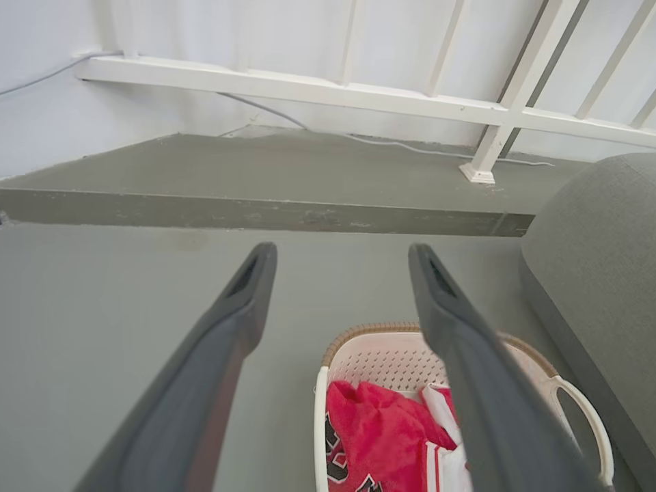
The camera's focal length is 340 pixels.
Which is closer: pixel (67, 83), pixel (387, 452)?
pixel (387, 452)
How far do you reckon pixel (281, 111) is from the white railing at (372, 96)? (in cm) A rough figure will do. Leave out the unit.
30
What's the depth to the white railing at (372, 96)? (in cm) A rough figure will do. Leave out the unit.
65
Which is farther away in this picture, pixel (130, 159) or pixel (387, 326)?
pixel (130, 159)
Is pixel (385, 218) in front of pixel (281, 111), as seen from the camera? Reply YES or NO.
YES
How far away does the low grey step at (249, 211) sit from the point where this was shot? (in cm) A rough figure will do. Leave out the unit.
65
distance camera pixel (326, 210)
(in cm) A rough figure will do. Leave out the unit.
68
